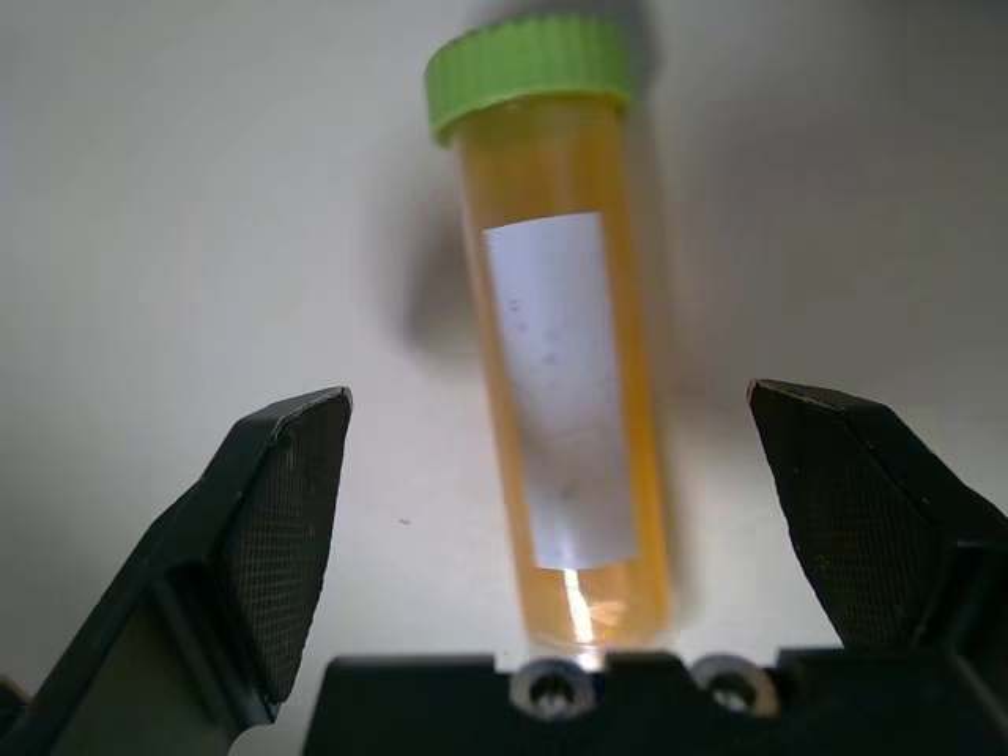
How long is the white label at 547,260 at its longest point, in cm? 5.8
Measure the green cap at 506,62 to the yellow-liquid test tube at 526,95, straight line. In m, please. 0.005
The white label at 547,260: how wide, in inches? 0.7
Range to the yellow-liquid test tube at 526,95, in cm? 9.2
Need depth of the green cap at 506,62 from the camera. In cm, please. 9.0
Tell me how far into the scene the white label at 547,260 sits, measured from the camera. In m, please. 0.096
